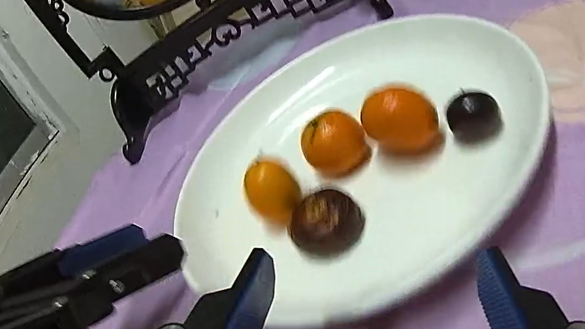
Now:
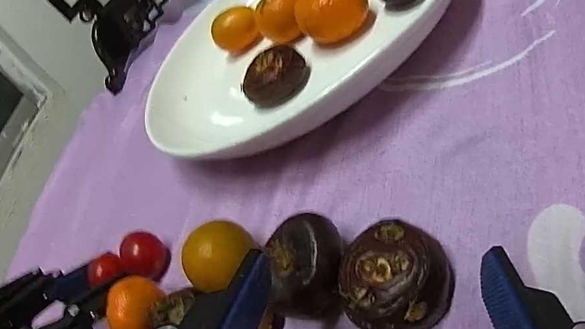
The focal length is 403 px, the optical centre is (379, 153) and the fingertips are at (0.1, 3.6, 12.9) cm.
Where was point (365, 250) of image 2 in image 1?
out of view
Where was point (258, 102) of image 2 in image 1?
[307, 250]
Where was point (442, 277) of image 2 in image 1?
out of view
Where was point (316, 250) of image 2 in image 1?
out of view
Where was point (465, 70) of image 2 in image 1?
[537, 247]
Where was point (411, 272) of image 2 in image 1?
out of view
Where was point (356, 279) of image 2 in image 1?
out of view
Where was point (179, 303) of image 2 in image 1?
out of view
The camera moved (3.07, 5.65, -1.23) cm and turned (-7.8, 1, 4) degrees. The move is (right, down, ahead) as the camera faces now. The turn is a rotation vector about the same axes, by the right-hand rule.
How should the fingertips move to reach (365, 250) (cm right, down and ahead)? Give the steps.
Match in image 1: out of view, so can't triangulate
Depth ≈ 13.2 cm
Right of the camera = (x - centre x) * depth / focal length = (365 - 379) * 13.2 / 403 = -0.5 cm
Down from the camera = (y - centre y) * depth / focal length = (250 - 153) * 13.2 / 403 = 3.2 cm
Offset = (right, down, depth) - fingertips = (-0.5, 3.2, 13.2) - (0.1, 3.6, 12.9) = (-0.6, -0.4, 0.3) cm
Would the fingertips close on that exact spot? yes
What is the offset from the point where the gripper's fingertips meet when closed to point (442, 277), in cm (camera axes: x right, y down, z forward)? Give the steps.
Match in image 1: out of view, so can't triangulate
Depth ≈ 12.4 cm
Right of the camera ≈ 2.1 cm
Down from the camera ≈ 4.0 cm
Offset = (right, down, depth) - fingertips = (2.1, 4.0, 12.4) - (0.1, 3.6, 12.9) = (2.0, 0.4, -0.5) cm
Would the fingertips close on that exact spot? yes
